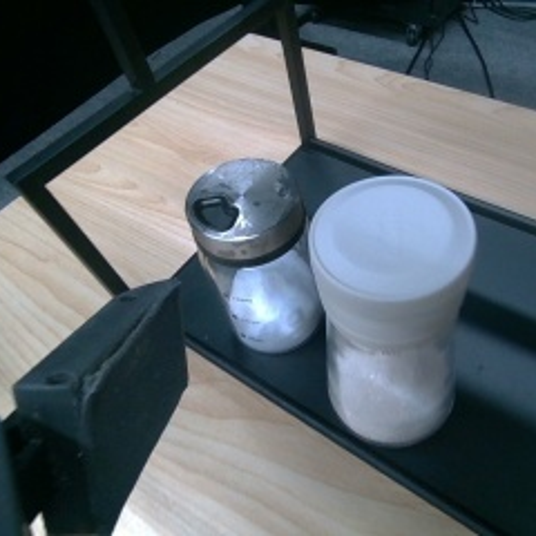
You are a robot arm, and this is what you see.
Along the horizontal axis of the image, is the jar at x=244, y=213 left or right of the white lid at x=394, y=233?
1. right
2. left
Answer: 2. left
Is the white lid broader than 3 centimetres?
1. Yes
2. No
Answer: 1. Yes
